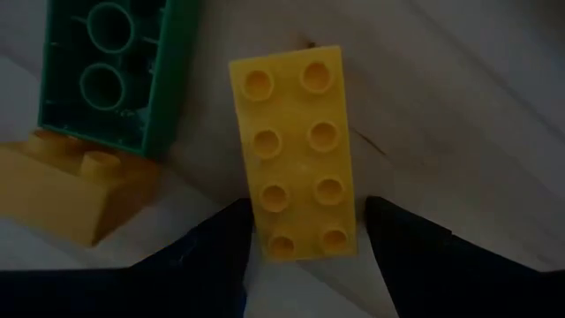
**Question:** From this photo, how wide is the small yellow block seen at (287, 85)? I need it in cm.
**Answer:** Maybe 3 centimeters.

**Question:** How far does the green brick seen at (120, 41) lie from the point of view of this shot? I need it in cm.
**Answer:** Close to 8 centimeters.

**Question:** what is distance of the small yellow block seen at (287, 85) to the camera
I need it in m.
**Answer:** The depth is 0.08 meters.

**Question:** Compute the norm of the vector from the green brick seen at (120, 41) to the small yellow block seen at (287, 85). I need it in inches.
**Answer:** The distance is about 2 inches.

